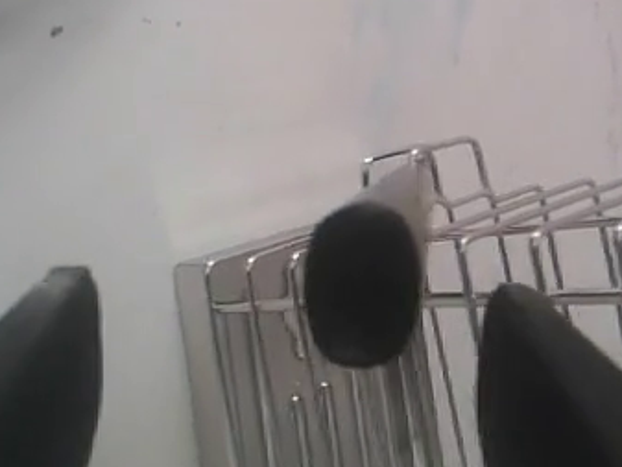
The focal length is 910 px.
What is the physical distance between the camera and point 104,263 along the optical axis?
0.262m

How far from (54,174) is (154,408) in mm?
72

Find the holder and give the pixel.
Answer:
(279,462)

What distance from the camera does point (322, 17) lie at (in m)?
0.331

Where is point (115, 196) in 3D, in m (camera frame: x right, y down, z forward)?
(-0.057, -0.011, 0.265)

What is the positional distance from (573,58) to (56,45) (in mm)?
297

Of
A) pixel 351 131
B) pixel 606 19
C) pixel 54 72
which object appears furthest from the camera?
pixel 606 19

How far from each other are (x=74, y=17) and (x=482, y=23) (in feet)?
0.686

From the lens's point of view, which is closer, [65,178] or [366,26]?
[65,178]

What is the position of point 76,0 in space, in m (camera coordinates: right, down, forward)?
(-0.068, -0.068, 0.260)

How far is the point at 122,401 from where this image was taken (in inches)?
10.25

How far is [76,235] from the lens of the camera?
256mm

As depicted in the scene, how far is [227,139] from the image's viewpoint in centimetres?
29.6

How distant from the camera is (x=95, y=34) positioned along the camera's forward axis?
0.264 metres

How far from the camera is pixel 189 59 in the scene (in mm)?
287

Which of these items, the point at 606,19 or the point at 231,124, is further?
the point at 606,19

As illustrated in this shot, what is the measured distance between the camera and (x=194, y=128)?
287mm

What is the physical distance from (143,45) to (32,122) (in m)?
0.046
